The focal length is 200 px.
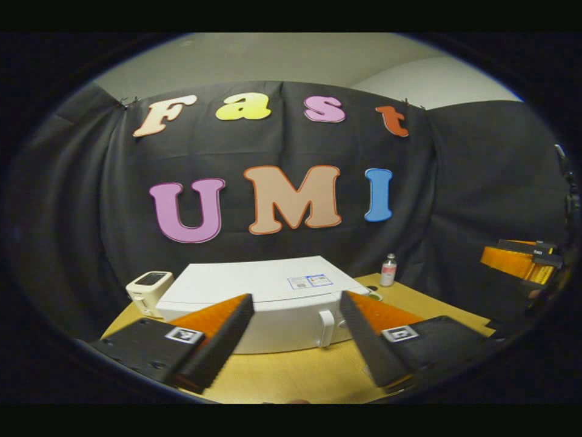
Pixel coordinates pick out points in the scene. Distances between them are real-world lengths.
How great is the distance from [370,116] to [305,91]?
0.343 meters

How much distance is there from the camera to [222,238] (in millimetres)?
675

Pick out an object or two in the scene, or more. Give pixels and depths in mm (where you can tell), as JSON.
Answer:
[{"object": "white microwave", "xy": [268, 291], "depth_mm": 359}, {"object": "tan table", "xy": [298, 376]}]

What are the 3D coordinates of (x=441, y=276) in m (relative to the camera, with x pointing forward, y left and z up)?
(0.785, -0.832, -0.359)

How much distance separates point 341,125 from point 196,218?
2.389 ft

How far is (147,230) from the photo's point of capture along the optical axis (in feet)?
1.974

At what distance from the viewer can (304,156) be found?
2.329ft

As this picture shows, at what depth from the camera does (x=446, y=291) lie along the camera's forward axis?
77.0 cm

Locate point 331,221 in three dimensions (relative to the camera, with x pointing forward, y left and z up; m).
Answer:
(0.768, -0.163, -0.012)

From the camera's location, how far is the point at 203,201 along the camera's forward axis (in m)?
0.635

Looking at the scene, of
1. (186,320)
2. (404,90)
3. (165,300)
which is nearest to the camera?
(186,320)

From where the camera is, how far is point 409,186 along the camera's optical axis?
2.742 ft

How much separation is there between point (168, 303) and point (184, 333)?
11.86 inches

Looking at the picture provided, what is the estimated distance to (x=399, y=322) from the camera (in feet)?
0.262

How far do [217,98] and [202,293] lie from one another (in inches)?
30.29

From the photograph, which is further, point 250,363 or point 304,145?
point 304,145

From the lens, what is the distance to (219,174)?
25.13 inches

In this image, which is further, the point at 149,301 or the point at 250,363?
the point at 149,301
